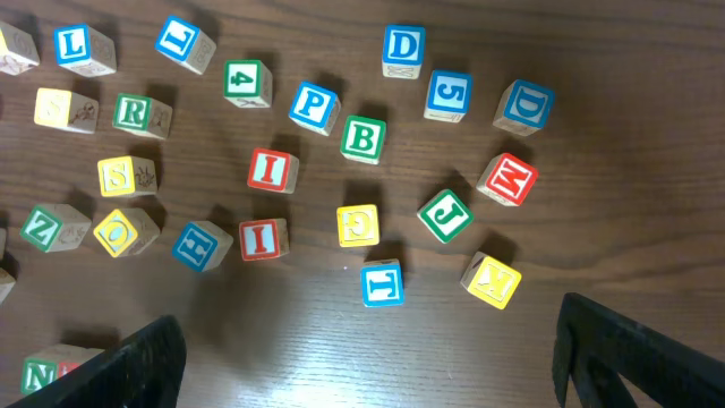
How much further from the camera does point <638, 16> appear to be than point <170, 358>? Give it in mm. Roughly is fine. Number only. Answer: 203
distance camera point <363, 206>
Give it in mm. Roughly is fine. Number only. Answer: 278
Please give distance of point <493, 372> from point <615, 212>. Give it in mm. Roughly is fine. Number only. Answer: 161
